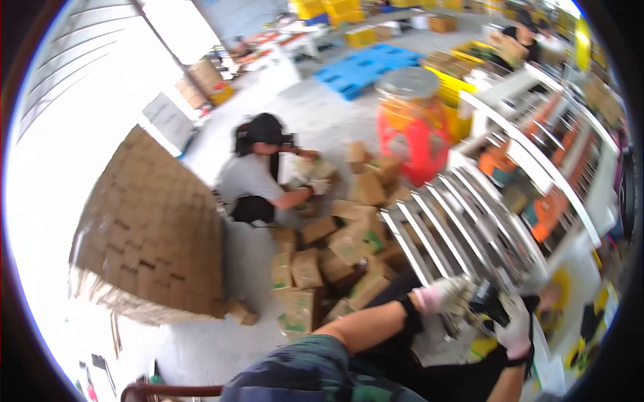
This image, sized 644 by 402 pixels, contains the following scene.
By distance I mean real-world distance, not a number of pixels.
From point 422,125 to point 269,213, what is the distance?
1.048 m

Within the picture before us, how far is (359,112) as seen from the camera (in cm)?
181.7

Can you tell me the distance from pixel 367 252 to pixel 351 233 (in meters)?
0.108

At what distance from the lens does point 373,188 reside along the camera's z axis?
3.366 ft

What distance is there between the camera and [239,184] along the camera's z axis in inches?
42.26

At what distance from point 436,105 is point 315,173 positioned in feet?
2.904

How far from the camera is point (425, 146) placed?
102.1 centimetres

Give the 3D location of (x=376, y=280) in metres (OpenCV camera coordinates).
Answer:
(0.181, 0.301, 0.662)

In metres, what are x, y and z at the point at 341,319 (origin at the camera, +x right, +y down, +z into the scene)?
(0.028, 0.214, 0.305)

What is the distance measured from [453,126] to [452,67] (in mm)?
670

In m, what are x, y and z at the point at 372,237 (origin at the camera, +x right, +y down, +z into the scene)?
(0.182, 0.163, 0.768)

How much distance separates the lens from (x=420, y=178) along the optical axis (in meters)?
1.111

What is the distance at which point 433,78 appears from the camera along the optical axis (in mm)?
809

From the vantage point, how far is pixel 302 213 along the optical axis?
1277 millimetres

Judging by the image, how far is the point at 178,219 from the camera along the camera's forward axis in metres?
1.050

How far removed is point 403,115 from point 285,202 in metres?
0.763

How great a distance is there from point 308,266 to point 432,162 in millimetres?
917

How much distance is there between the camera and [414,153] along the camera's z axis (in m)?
1.016
